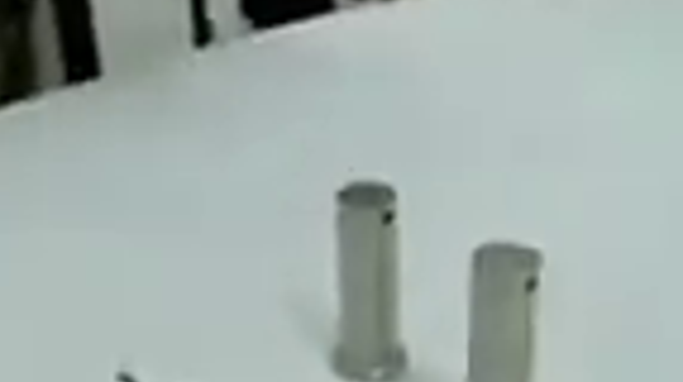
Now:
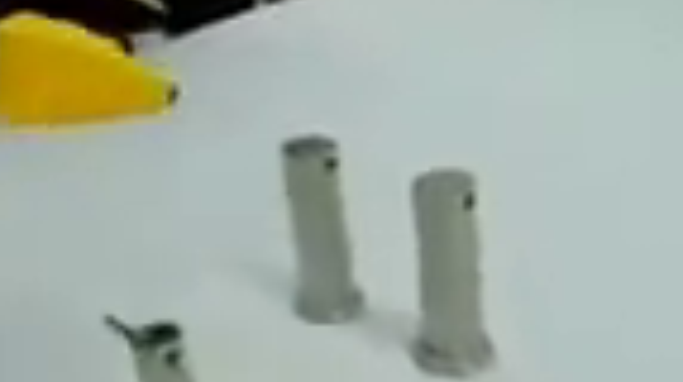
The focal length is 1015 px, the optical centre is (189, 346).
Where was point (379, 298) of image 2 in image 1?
[423, 360]
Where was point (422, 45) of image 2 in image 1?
[500, 76]
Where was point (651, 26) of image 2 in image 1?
out of view
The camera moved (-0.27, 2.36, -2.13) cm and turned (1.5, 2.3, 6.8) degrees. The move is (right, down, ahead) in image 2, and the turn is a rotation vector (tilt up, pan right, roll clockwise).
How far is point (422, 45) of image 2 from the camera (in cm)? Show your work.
Same point in image 1: (500, 76)
Lens distortion: too large to triangulate
Estimated depth: about 61.7 cm
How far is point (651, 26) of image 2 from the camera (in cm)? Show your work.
Same point in image 1: out of view, so can't triangulate
Estimated depth: about 59.0 cm
